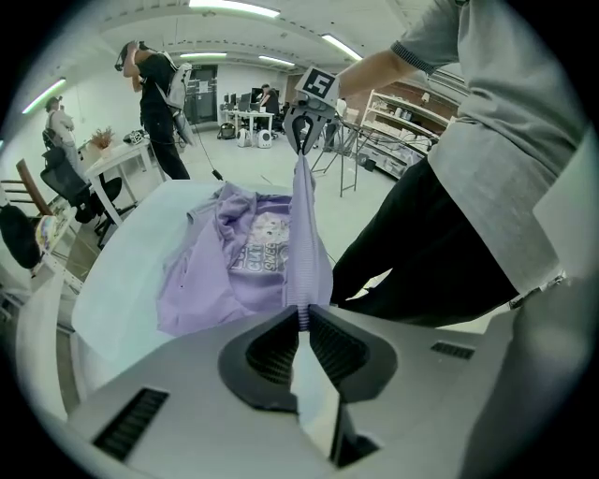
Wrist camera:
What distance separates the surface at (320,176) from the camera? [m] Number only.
2.19
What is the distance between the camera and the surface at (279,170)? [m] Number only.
2.13
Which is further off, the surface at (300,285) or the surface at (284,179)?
surface at (284,179)
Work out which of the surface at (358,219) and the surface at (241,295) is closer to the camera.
surface at (241,295)
